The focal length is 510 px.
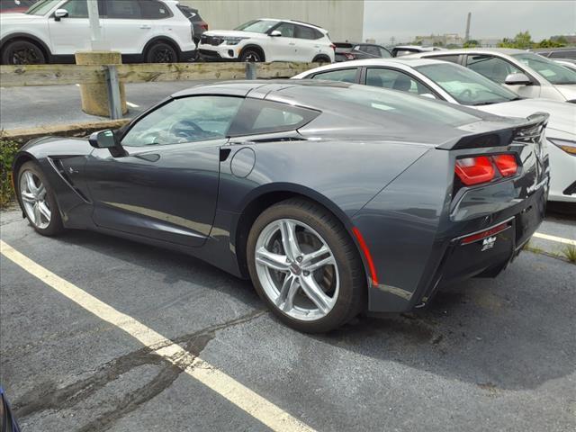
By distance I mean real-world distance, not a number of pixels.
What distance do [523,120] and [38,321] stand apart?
3.05 metres

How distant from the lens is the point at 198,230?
325 cm

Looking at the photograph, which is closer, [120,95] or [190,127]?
[190,127]

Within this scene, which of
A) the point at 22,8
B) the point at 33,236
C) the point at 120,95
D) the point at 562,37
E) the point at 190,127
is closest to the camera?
the point at 190,127

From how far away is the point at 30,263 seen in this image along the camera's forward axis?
3922 millimetres

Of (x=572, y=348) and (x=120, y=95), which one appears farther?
(x=120, y=95)

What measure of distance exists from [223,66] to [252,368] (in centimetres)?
693

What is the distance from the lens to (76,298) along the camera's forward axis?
3.31m

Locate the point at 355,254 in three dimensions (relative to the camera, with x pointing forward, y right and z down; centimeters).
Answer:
(254, 34, 19)

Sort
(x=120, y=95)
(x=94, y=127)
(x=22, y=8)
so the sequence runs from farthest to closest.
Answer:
(x=22, y=8) → (x=120, y=95) → (x=94, y=127)

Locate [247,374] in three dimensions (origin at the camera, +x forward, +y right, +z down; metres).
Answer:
(2.49, -0.19, 0.77)

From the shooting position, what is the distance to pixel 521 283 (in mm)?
3408

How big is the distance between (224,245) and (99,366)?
97 centimetres

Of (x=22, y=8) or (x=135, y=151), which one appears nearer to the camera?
(x=135, y=151)

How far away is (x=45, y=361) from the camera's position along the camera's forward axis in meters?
2.63

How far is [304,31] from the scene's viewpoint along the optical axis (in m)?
14.2

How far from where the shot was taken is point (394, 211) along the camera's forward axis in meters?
2.37

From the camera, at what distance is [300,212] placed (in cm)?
267

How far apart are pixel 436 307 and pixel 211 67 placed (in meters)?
6.42

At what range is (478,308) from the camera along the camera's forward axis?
10.0ft

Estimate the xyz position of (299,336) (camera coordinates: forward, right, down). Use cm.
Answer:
(283, 6, 66)

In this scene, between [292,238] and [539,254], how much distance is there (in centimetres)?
221

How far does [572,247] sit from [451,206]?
2139 mm
